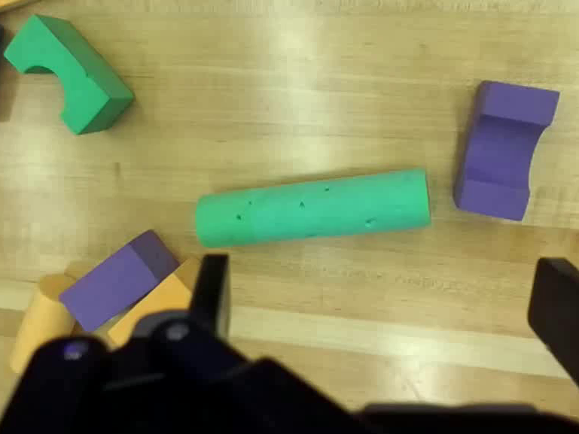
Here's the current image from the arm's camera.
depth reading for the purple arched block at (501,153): 33cm.
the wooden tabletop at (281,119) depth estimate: 38cm.
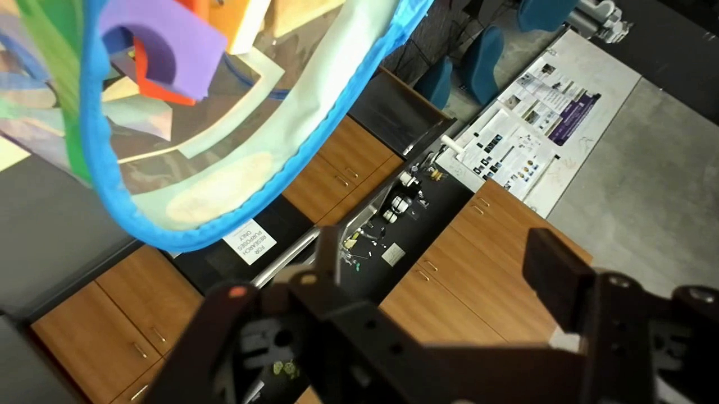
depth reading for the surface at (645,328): 9cm.
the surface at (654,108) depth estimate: 503cm.
